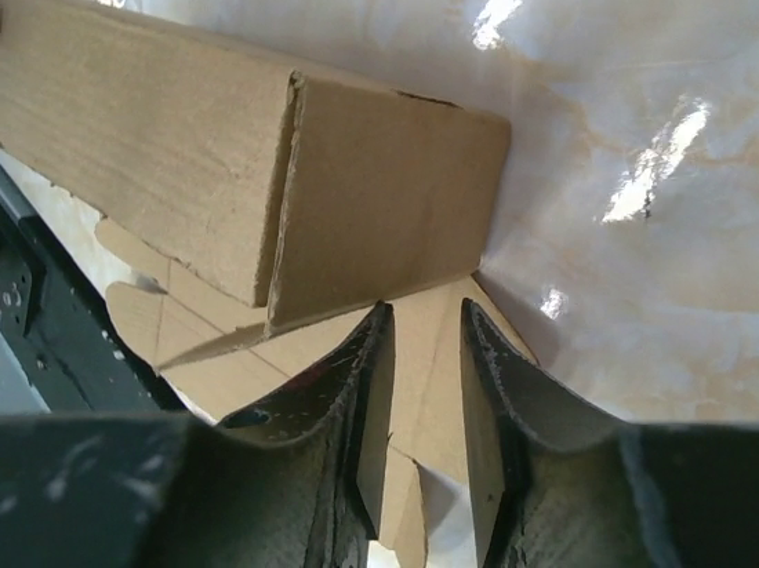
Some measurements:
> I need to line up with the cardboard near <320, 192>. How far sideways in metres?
left by 0.021 meters
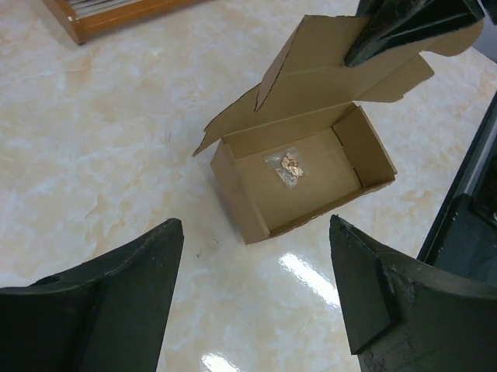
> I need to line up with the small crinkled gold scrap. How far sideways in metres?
right by 0.041 meters
